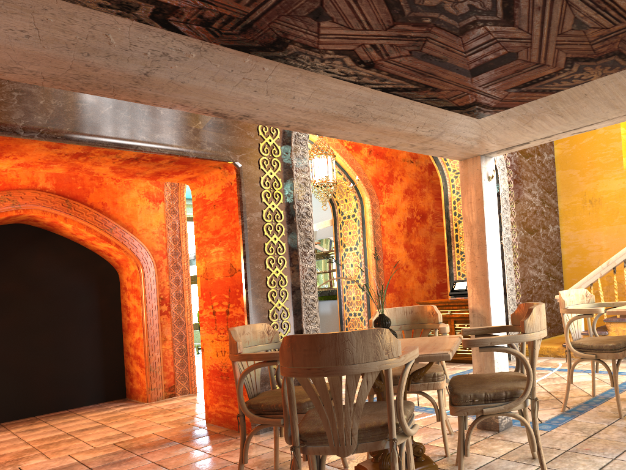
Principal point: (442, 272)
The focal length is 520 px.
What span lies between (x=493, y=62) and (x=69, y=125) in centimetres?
349

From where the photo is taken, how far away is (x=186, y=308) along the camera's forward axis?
7792mm

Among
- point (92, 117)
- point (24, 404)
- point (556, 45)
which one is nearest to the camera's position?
point (556, 45)

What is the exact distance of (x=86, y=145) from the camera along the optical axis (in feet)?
14.0

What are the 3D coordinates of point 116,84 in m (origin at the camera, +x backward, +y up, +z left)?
(-2.52, 0.91, 1.58)

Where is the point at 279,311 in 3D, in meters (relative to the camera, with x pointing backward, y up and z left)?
(-5.44, -0.41, 1.66)

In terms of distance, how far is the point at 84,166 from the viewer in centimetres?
486

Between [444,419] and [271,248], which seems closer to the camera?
[444,419]

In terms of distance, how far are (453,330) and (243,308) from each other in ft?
13.3

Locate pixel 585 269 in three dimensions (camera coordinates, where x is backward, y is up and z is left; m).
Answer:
(-9.64, 0.05, -2.73)

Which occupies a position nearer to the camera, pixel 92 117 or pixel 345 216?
pixel 92 117

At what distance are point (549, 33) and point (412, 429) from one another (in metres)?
2.17

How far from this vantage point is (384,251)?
10.9 metres

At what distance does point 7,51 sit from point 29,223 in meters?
6.19

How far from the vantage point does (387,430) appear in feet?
8.86

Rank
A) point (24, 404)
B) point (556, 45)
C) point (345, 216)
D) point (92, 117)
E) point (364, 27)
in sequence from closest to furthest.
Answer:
point (364, 27) < point (556, 45) < point (92, 117) < point (24, 404) < point (345, 216)

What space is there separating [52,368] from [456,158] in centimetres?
651

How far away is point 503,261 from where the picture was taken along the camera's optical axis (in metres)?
8.50

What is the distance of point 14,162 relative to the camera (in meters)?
4.54

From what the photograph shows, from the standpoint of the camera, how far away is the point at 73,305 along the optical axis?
24.5ft

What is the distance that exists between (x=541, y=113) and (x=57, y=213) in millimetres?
6395

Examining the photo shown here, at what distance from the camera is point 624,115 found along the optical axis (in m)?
3.79

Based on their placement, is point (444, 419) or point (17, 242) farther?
point (17, 242)
